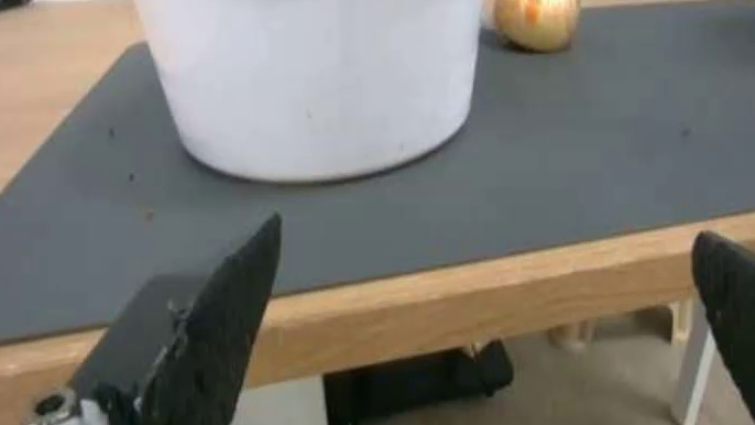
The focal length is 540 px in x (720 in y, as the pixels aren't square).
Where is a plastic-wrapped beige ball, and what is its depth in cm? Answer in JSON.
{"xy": [537, 1], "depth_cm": 45.8}
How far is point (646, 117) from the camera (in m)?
0.369
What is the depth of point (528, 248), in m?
0.257
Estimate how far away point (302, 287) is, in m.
0.235
